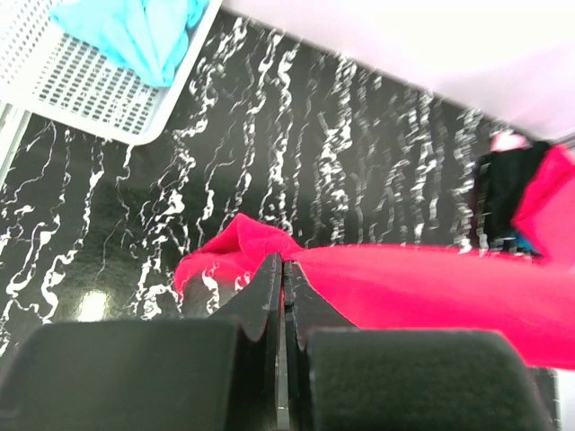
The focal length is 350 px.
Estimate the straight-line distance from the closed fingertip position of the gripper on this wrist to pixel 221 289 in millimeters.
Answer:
441

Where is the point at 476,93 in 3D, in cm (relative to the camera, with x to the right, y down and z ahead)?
(43.8, -29.2, 80.9)

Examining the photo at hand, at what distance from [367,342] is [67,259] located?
0.57m

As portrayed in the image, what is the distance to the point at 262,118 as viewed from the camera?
65.9 centimetres

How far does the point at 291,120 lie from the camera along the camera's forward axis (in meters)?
0.68

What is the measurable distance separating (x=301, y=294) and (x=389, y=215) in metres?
0.64

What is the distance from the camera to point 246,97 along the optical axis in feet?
2.16

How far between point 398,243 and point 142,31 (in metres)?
0.59

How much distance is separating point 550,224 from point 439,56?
425 millimetres

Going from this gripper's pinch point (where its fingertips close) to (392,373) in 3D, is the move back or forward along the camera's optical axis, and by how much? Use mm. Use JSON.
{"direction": "back", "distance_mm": 118}

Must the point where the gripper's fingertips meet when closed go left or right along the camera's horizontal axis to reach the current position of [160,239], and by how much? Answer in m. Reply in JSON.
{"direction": "left", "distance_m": 0.201}

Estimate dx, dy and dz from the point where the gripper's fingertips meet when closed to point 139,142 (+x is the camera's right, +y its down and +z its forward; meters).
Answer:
(-0.199, -0.123, 0.321)

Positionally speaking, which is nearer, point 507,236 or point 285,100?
point 285,100

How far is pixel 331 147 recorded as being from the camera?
0.70 m

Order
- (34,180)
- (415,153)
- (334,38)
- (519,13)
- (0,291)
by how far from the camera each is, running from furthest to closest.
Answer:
(415,153), (334,38), (519,13), (34,180), (0,291)

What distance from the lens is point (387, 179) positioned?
726 millimetres

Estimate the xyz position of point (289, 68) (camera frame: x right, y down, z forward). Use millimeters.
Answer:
(2, -303, 704)

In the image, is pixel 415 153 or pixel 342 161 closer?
pixel 342 161

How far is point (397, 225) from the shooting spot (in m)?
0.71

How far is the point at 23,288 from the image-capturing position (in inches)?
18.78

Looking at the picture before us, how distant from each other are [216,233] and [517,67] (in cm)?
69.8

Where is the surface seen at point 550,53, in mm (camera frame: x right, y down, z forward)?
(507, -321, 672)

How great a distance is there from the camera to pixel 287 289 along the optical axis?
104 millimetres

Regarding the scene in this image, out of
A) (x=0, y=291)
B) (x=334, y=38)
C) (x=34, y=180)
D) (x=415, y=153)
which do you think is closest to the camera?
(x=0, y=291)

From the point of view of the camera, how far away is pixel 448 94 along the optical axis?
0.83m

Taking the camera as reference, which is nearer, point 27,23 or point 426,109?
point 27,23

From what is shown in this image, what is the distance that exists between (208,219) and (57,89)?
0.31 metres
